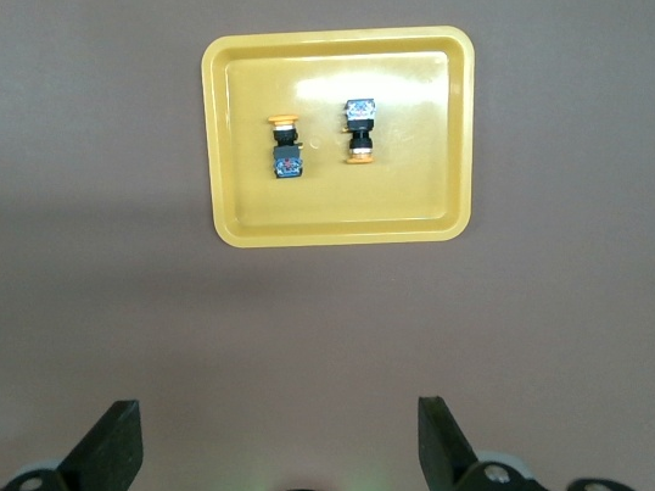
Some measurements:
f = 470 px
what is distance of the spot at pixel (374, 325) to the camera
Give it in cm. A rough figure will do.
I'd say 67 centimetres.
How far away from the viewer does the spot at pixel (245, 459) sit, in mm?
That's 718 millimetres.
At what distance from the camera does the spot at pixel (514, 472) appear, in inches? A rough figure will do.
That's 4 inches.
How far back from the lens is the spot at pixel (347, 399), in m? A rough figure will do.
That's 0.70 metres.
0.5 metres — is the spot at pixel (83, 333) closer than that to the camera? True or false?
False.
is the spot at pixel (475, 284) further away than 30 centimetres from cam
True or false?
True.
